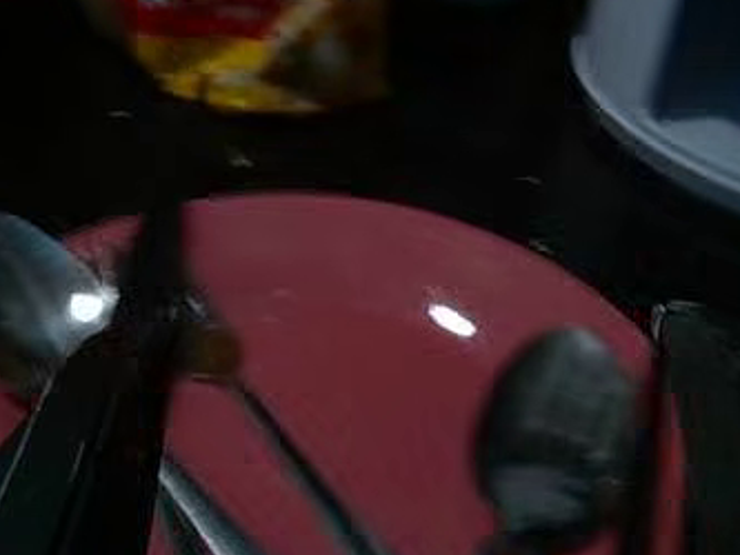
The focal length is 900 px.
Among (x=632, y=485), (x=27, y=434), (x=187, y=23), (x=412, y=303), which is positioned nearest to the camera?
(x=27, y=434)

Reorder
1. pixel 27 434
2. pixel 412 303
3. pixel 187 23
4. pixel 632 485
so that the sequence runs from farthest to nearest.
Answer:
1. pixel 187 23
2. pixel 412 303
3. pixel 632 485
4. pixel 27 434

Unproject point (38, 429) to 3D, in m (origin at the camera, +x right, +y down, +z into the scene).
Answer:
(-0.030, 0.014, 0.081)

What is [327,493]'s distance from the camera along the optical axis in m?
0.225

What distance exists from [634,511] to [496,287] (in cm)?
8.7

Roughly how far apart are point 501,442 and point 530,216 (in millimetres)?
136

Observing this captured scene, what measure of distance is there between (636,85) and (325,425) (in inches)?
8.84

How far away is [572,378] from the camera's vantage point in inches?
9.87

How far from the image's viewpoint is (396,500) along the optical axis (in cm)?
22.7

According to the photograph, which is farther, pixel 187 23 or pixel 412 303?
pixel 187 23

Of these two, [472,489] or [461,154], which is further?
[461,154]

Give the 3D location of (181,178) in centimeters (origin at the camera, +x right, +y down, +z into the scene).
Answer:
(-7.5, -4.0, 34.8)

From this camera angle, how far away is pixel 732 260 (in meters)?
0.346

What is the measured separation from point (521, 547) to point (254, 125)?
0.755 feet

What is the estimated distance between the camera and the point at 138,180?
344 mm

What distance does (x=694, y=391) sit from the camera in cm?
9.9

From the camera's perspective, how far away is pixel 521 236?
0.342 m

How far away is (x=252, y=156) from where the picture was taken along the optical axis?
1.200 feet

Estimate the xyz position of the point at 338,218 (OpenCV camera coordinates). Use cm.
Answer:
(-1.1, -2.1, 30.7)

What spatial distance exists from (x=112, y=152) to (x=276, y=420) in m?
0.166

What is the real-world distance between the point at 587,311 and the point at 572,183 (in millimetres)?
119

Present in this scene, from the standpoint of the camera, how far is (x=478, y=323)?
27.8 centimetres

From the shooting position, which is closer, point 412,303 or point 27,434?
point 27,434
